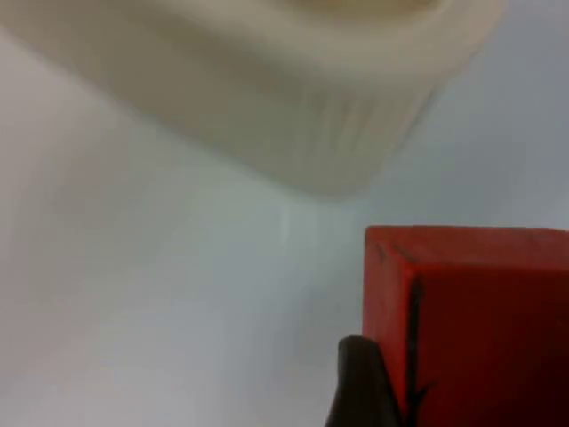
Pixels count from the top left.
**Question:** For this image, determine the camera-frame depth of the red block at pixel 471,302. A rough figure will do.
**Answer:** Looks like 9 cm.

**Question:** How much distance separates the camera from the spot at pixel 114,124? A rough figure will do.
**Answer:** I'd estimate 37 cm.

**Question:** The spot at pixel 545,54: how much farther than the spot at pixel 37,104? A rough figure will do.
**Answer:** It's 6 cm farther away.

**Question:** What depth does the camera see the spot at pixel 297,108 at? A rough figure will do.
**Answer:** Around 26 cm.

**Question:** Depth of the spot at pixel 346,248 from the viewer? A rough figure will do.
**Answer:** Approximately 35 cm.

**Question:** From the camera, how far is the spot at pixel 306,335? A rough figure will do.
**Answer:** 32 cm.

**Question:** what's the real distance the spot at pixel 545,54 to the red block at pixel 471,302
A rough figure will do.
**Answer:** About 42 cm, straight-line.

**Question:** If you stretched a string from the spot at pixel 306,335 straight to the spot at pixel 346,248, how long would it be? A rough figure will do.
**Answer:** 6 cm or so.

